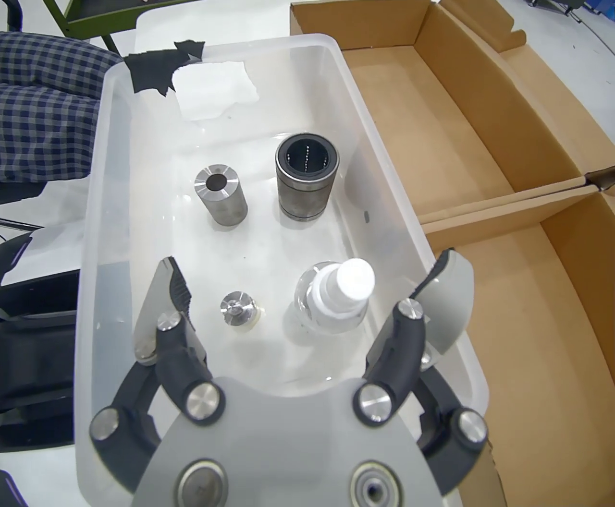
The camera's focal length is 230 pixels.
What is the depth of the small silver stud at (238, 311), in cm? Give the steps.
True size: about 2.4 cm
Edges: (225, 322), (253, 300)
Size in pixels = sqrt((253 - 225)^2 + (322 - 300)^2) = 36 px
Depth = focal length * true size / size in pixels = 230 * 2.4 / 36 = 15.3 cm
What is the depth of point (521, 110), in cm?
23.1
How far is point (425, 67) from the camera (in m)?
0.331
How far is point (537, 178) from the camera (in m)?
0.231
